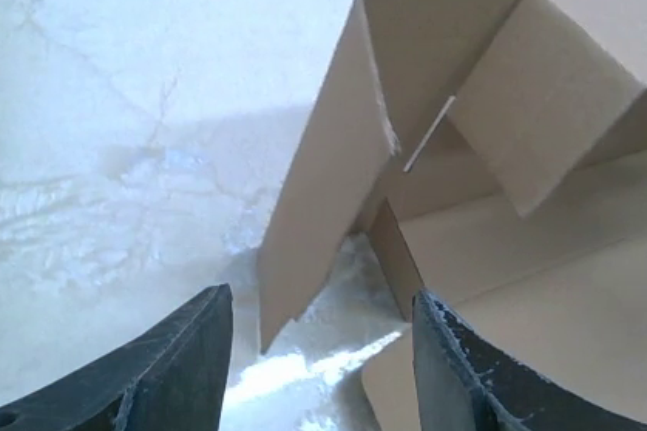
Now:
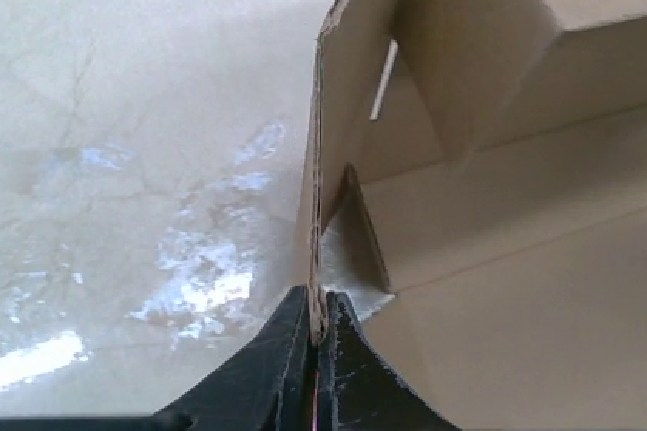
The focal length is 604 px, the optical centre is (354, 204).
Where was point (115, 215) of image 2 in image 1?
[189, 206]
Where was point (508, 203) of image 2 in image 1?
[510, 235]
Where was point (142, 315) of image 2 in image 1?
hidden
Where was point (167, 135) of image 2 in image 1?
[236, 148]
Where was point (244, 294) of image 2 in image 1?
hidden
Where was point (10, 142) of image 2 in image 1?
[104, 137]
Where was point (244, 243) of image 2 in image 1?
hidden
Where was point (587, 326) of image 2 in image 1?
[577, 342]
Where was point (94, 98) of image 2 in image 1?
[178, 112]
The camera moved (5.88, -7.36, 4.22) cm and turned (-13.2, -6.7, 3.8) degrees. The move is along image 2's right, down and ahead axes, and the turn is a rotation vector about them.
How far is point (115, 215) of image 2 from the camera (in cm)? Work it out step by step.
Same point in image 1: (189, 206)
Lens distortion: small
With the camera's turn undone = (189, 206) rotated by (13.2, 6.7, -3.8) degrees = (256, 75)
Disparity in x = 256 - 115 = 141 px
Pixels from centre = 256 - 354 = -98 px
Depth = (focal length × move right - pixels from centre × move ahead) / disparity = (604 × 5.88 - (-98) × 4.22) / 141 = (3551.52 - (-413.56)) / 141 = 3965.08 / 141 = 28.1 cm
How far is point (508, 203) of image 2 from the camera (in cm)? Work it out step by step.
Same point in image 1: (510, 235)
Lens distortion: small
With the camera's turn undone = (510, 235) rotated by (13.2, 6.7, -3.8) degrees = (589, 79)
Disparity in y = 79 - 203 = -124 px
Pixels from centre = 79 - 204 = -125 px
Depth = (focal length × move down - pixels from centre × move ahead) / disparity = (604 × (-7.36) - (-125) × 4.22) / (-124) = (-4445.44 - (-527.5)) / (-124) = -3917.94 / (-124) = 31.6 cm
